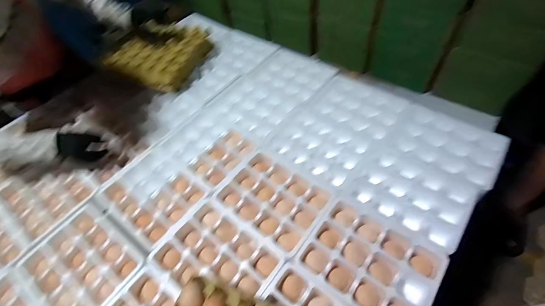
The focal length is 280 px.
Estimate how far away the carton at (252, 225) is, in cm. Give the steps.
Endpoints: (184, 284), (296, 173)
Actual size ≈ 36.9 cm
Apparent size = √((296 - 184)² + (284 - 173)²) = 158 px
Depth = focal length × actual size / apparent size = 280 × 36.9 / 158 = 65.4 cm
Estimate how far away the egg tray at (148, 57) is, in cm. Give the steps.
Endpoints: (103, 57), (206, 56)
Actual size ≈ 36.6 cm
Apparent size = √((206 - 103)² + (57 - 56)²) = 103 px
Depth = focal length × actual size / apparent size = 280 × 36.6 / 103 = 99.5 cm
